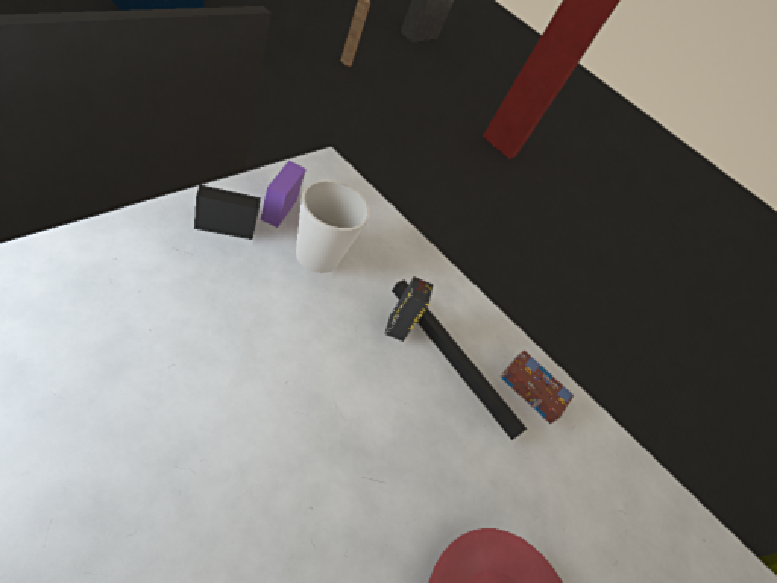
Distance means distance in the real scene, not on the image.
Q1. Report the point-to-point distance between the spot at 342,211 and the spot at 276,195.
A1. 3.2 inches

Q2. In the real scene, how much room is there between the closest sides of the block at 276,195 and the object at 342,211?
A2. 1.1 inches

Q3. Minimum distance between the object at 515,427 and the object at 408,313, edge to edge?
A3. 0.5 inches

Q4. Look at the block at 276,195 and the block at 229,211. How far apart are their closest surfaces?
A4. 0.7 inches

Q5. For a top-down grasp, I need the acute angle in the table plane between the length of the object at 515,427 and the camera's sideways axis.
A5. 51 degrees

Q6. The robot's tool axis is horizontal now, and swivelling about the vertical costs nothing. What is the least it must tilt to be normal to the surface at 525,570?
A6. 68 degrees

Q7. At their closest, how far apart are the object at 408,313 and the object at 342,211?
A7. 3.2 inches

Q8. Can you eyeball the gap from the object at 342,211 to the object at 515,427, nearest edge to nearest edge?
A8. 3.0 inches

